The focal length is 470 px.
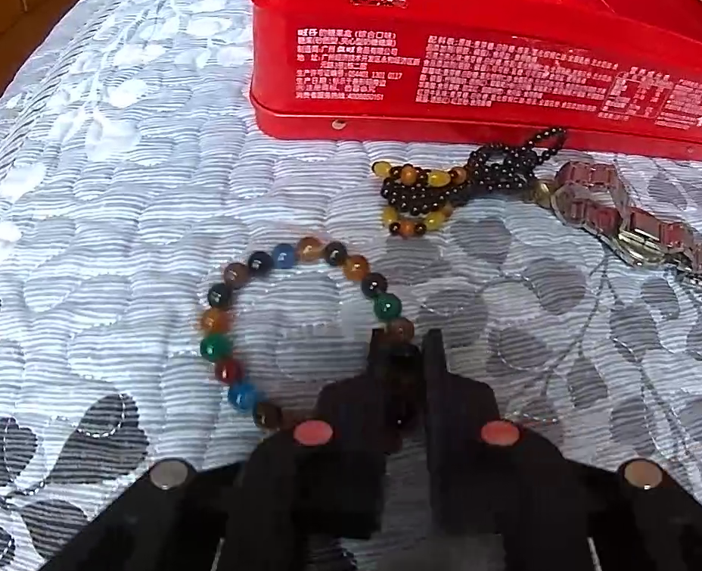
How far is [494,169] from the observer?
15.8 centimetres

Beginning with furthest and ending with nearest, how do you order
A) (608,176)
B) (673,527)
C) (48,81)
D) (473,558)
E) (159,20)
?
(159,20) > (48,81) > (608,176) > (473,558) > (673,527)

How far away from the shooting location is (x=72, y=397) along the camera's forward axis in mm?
114

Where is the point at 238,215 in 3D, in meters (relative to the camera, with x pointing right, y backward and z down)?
(-0.038, -0.153, -0.023)

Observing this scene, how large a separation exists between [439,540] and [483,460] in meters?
0.04

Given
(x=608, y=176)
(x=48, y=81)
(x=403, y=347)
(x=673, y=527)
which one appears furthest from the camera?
(x=48, y=81)

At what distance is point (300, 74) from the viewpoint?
148mm

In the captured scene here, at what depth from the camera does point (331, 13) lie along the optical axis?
128mm

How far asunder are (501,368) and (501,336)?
0.01 metres

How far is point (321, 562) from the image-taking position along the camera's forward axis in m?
0.10

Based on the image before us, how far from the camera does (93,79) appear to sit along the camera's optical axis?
7.44 inches

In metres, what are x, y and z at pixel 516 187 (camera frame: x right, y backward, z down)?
(0.061, -0.162, -0.036)

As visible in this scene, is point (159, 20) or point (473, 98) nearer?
point (473, 98)

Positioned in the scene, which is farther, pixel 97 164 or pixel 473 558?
pixel 97 164

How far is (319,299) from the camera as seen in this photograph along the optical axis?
0.14 meters

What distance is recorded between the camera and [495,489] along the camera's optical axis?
7.2 cm

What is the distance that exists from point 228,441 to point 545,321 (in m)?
0.10

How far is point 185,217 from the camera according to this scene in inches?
5.93

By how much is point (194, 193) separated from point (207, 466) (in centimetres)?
9.3

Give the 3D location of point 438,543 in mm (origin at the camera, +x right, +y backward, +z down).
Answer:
(20, -103, 65)

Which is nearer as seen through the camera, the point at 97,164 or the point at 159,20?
the point at 97,164

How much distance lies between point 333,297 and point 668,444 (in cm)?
11.7

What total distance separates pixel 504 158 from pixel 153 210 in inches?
5.14
